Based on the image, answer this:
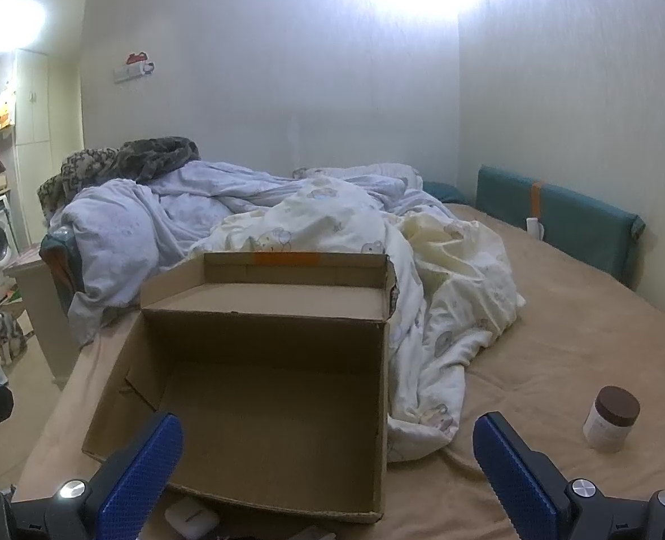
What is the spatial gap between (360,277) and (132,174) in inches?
33.63

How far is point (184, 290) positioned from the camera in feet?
1.576

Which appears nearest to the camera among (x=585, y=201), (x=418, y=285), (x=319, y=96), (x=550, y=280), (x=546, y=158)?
(x=418, y=285)

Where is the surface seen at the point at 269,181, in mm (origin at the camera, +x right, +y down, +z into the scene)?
(-203, -292, 1099)

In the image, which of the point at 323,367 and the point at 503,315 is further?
the point at 503,315

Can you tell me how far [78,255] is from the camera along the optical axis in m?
0.558

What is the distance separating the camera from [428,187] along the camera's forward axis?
1.780 metres

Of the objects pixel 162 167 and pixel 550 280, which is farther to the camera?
pixel 162 167

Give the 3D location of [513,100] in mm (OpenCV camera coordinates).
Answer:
(833, -825, 1331)

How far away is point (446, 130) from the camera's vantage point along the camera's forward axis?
1861 mm

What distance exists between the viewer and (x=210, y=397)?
0.398 meters

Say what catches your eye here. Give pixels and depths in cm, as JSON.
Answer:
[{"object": "brown-lidded jar", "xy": [609, 419], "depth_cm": 29.9}, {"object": "teal cushion", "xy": [558, 217], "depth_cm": 109.9}, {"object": "open cardboard box", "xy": [253, 376], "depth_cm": 41.9}, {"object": "white case", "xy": [189, 516], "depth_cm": 25.0}]

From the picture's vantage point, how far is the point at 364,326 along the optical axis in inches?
13.55

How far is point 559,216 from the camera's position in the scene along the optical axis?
3.576ft

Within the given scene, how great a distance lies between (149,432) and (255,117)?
1844 mm

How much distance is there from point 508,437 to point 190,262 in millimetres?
502

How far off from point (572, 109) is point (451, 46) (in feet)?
3.279

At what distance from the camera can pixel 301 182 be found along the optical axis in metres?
1.092
